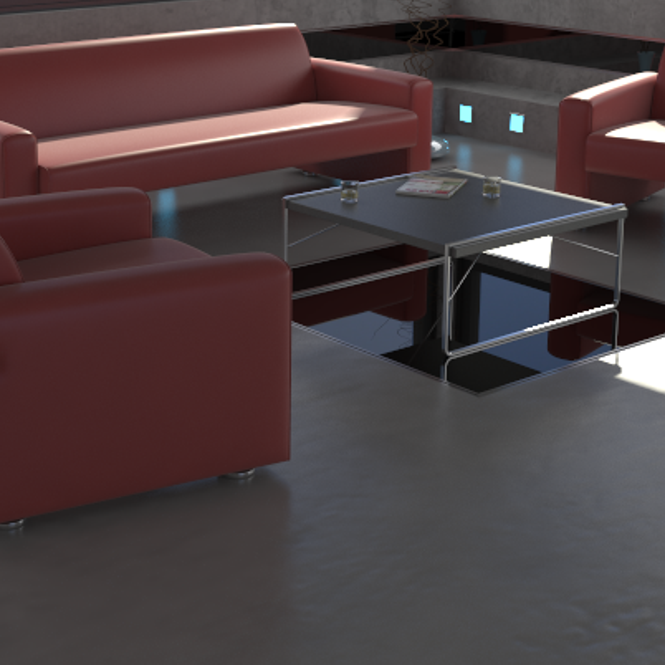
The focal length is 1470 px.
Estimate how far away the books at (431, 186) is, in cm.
628.6
